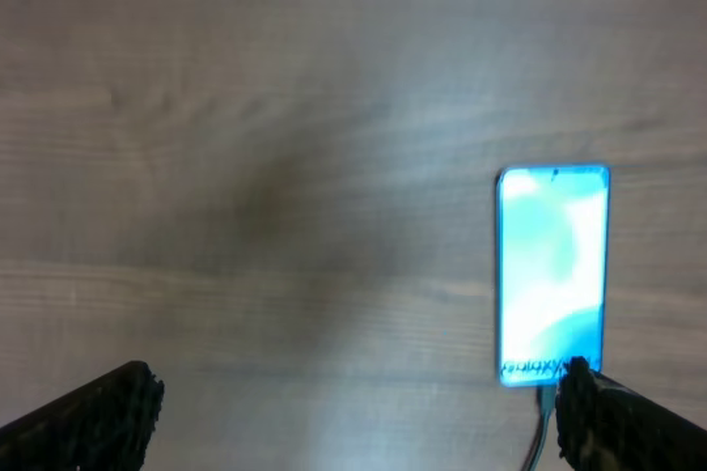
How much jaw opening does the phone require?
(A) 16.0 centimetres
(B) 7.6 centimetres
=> (B) 7.6 centimetres
